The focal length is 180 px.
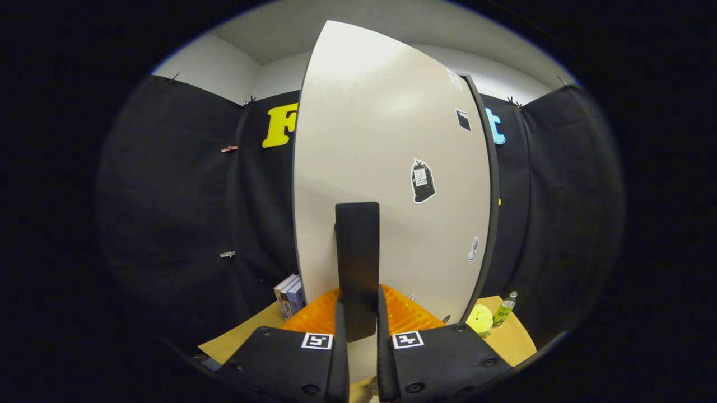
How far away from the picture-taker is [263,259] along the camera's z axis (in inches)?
33.92

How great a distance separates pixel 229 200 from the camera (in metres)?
0.812

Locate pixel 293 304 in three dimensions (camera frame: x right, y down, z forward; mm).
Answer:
(-243, 402, 497)

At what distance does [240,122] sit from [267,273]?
3.503ft

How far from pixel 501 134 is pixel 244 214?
1.534 meters

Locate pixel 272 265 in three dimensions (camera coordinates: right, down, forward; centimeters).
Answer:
(-51.2, 39.9, 86.2)

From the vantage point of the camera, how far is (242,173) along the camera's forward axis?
0.835 metres

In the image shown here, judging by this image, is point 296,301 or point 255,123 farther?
point 255,123

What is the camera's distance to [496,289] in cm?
77.0

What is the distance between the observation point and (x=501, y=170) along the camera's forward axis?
2.430 feet

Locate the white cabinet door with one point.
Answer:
[387, 168]

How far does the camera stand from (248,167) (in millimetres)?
830

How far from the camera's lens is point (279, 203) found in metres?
0.835

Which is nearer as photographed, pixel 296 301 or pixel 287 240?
pixel 296 301

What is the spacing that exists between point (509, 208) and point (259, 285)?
5.105ft

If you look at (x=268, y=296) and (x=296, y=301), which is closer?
(x=296, y=301)

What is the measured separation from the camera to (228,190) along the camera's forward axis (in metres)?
0.809

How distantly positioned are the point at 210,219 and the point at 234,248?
10.04 inches
